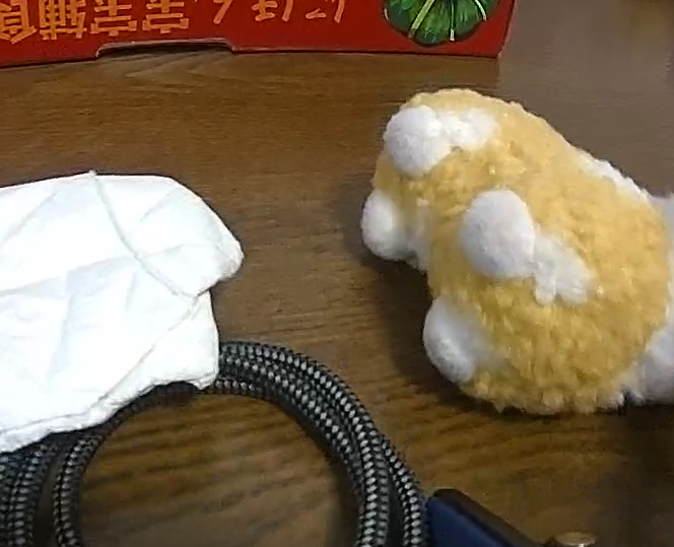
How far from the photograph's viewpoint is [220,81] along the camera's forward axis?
30.6 centimetres

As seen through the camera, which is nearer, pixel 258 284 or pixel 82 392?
pixel 82 392

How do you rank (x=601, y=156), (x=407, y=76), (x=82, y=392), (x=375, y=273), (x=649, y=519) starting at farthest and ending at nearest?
(x=407, y=76), (x=601, y=156), (x=375, y=273), (x=649, y=519), (x=82, y=392)

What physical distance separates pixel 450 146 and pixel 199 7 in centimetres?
16.3

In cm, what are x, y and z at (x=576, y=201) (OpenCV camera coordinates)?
(5.3, -1.6, 16.1)

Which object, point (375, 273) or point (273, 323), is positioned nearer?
point (273, 323)

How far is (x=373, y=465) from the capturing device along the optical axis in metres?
0.155

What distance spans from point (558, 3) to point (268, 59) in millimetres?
222

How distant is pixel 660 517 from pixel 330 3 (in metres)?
0.247

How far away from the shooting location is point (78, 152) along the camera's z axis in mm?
258

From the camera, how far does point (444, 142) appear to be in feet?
0.640

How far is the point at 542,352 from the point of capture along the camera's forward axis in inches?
6.32

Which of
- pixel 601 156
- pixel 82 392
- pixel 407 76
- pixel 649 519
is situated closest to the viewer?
pixel 82 392

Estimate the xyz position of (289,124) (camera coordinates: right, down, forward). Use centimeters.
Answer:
(-1.7, -5.7, 28.6)

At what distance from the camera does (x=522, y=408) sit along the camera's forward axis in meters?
0.178

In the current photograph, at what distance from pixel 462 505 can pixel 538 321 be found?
0.043 metres

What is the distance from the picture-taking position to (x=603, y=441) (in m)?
0.187

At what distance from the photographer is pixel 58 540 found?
136mm

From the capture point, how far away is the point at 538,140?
190 mm

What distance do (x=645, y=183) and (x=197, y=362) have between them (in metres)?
0.213

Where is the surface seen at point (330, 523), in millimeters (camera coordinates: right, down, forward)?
(0, 54, 159)

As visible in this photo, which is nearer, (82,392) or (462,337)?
(82,392)

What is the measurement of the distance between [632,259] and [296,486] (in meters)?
0.090
